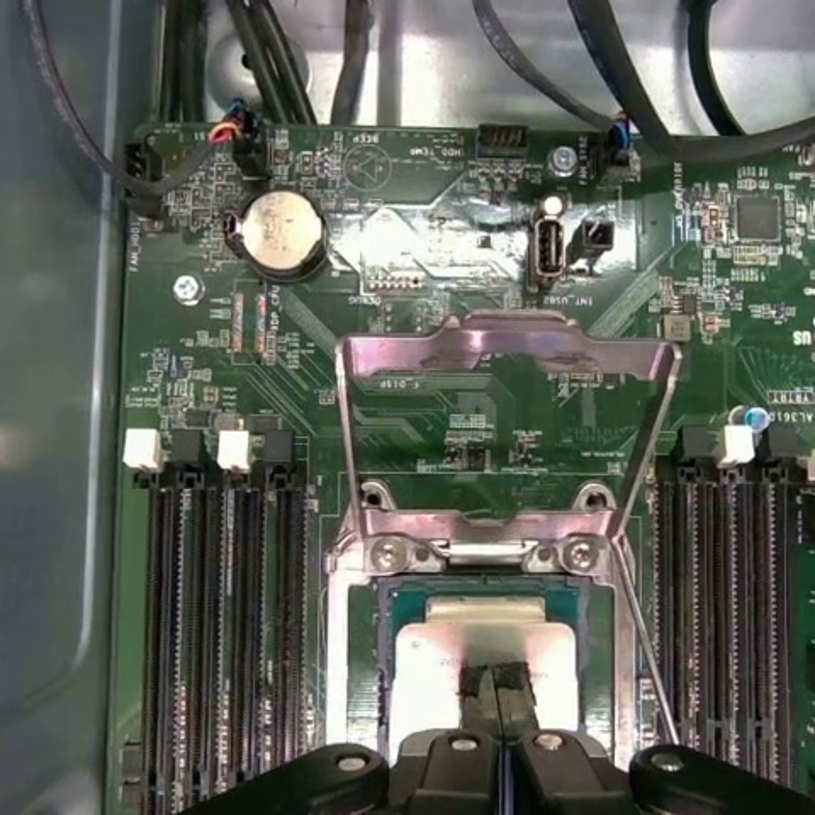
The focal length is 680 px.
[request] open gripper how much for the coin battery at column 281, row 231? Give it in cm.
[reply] 2.3 cm or so.
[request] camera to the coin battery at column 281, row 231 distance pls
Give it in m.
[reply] Roughly 0.165 m from the viewpoint.
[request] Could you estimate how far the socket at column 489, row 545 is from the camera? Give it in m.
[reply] Around 0.163 m.
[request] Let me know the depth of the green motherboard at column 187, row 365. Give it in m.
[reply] Roughly 0.168 m from the viewpoint.
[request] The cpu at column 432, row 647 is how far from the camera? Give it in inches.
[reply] About 6.2 in from the camera.
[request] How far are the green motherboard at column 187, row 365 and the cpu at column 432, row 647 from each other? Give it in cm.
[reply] Around 9.1 cm, point to point.
